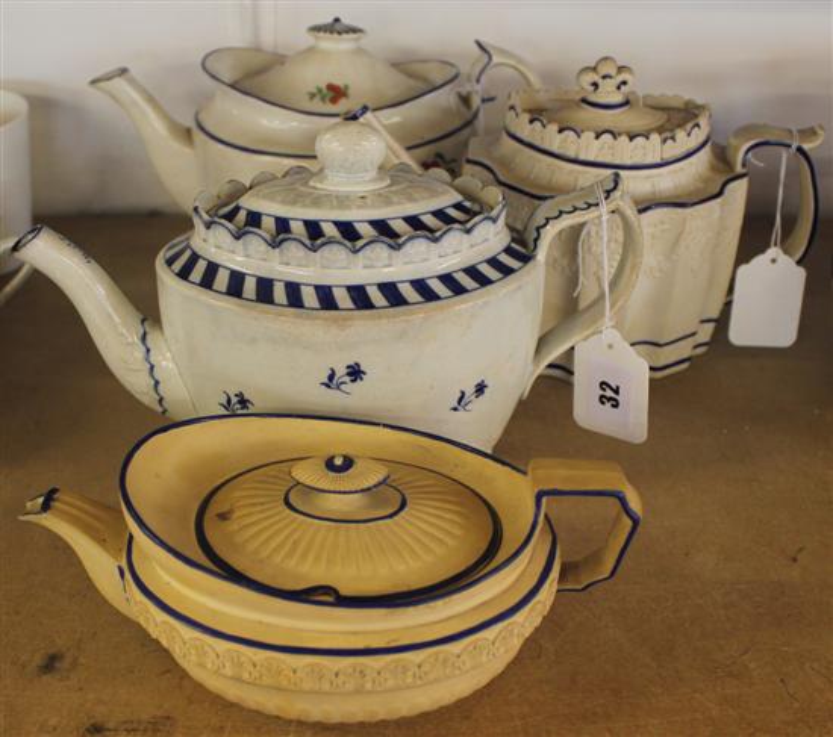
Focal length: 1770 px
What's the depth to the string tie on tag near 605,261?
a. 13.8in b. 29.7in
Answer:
b. 29.7in
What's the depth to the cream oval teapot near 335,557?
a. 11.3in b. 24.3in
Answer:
b. 24.3in
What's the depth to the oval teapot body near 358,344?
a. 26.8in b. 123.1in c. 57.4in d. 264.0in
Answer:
a. 26.8in
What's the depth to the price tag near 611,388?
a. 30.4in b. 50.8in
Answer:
a. 30.4in
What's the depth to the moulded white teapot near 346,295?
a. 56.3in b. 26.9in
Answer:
b. 26.9in
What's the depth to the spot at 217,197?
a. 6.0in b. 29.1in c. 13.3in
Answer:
b. 29.1in
